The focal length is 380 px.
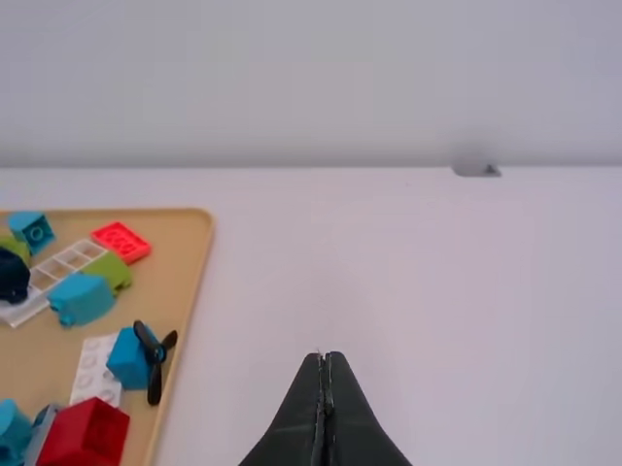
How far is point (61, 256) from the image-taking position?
0.360 m

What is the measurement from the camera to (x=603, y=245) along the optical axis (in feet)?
1.346

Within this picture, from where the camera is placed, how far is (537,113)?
1.775 ft

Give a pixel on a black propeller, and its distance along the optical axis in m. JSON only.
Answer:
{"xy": [158, 355], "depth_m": 0.265}

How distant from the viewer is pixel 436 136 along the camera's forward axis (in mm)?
557

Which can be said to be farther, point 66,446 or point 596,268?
point 596,268

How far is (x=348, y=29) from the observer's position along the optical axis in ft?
1.541

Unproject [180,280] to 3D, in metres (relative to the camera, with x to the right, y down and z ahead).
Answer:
(-0.130, 0.041, 0.355)

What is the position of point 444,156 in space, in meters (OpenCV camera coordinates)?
(0.191, -0.122, 0.577)

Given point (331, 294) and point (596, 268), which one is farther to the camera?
point (596, 268)

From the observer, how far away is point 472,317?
12.86 inches

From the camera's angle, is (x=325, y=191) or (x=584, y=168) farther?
(x=584, y=168)

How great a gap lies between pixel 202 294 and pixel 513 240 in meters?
0.331

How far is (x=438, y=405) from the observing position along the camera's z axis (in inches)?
10.36

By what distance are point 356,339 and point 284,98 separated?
1.156 feet

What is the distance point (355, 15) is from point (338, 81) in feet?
0.262

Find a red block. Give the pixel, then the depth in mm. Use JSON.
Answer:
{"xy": [86, 433], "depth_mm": 213}

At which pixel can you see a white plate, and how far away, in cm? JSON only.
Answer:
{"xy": [95, 370], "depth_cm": 26.6}

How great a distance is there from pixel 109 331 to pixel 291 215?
0.730 ft

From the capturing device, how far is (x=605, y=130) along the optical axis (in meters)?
0.560
